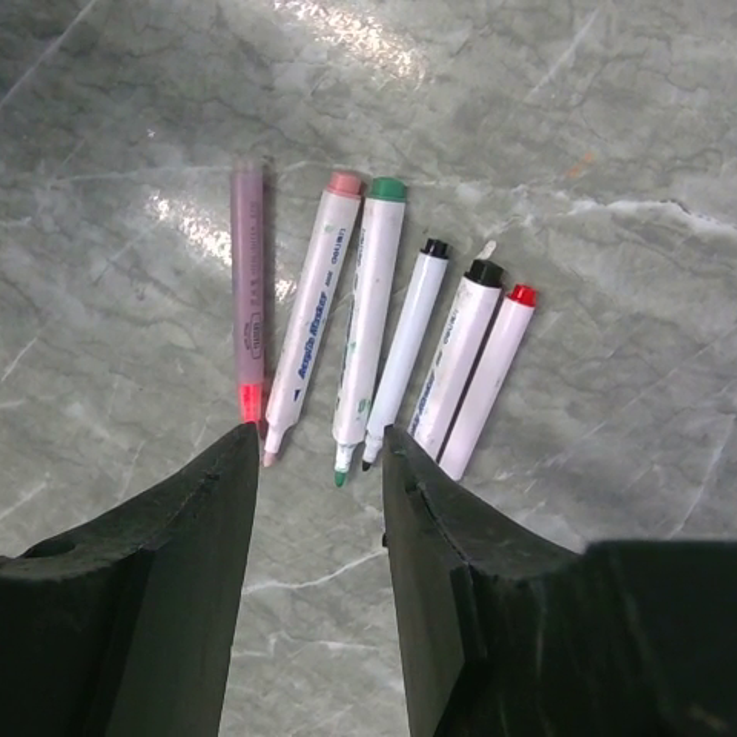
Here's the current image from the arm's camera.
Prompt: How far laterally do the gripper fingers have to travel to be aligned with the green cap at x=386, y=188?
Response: 0.020 metres to the right

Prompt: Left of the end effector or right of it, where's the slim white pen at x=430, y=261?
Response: right

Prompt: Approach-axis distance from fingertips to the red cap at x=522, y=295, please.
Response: roughly 0.059 metres

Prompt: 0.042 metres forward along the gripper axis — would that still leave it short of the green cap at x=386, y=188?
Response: yes

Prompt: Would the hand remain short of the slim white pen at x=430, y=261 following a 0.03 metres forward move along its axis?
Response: yes

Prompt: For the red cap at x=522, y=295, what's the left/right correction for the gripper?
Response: 0.064 metres to the right

